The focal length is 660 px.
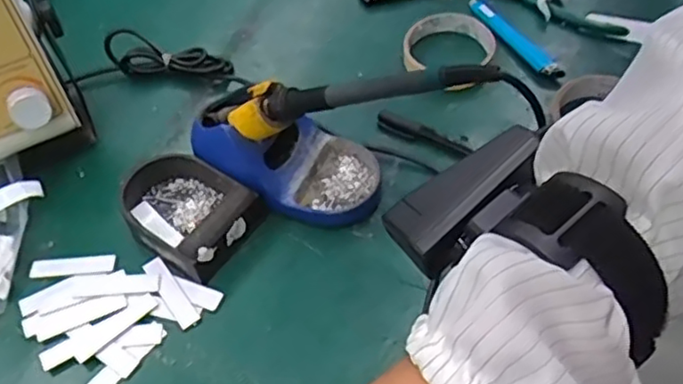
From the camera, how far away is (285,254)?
1.630ft

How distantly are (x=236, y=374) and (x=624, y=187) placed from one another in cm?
30.6

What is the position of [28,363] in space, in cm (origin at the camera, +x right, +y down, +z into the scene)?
(-21.7, 11.9, 45.5)

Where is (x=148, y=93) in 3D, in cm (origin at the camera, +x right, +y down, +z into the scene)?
(-17.6, -8.9, 60.0)

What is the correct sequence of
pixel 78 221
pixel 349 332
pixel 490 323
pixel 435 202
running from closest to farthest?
1. pixel 490 323
2. pixel 435 202
3. pixel 349 332
4. pixel 78 221

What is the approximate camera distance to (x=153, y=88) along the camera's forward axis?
601 millimetres

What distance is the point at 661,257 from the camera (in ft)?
0.715

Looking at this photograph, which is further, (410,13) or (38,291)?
(410,13)

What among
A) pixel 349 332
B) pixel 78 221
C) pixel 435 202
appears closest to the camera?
pixel 435 202

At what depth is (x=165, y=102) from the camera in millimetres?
594

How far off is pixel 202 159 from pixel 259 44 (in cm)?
16.5

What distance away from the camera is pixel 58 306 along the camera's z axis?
476 mm

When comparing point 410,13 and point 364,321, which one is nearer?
point 364,321

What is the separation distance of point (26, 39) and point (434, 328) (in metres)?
0.392

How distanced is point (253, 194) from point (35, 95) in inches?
6.88

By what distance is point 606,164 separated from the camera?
0.220 m

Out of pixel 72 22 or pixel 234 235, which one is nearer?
pixel 234 235

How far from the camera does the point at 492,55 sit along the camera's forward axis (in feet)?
1.918

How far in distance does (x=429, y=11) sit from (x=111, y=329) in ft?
1.318

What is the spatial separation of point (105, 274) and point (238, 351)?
121mm

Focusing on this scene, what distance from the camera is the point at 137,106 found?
593 millimetres

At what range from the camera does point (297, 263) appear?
1.611 ft

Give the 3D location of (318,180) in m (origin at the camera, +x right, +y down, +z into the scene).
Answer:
(-0.019, -0.009, 0.528)
